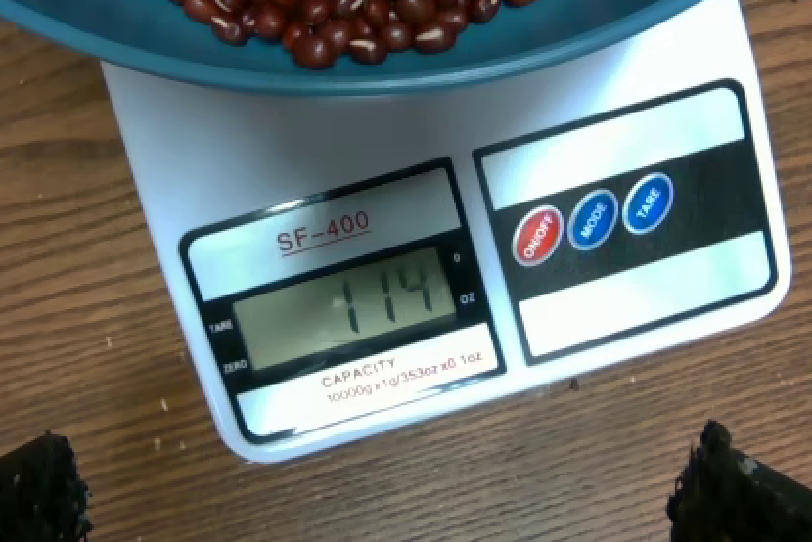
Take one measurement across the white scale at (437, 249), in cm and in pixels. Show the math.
Physical span ~ 15.2 cm
Edges: (162, 268), (769, 152)
Apparent span = sqrt((769 - 162)**2 + (268 - 152)**2) = 618 px
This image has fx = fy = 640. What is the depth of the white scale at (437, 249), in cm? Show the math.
Depth = focal length * physical span / apparent span = 640 * 15.2 / 618 = 15.7 cm
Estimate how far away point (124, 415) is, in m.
0.172
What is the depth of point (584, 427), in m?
0.178
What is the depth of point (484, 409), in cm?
17.7
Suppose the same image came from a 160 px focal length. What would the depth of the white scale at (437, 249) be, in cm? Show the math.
Depth = focal length * physical span / apparent span = 160 * 15.2 / 618 = 3.9 cm
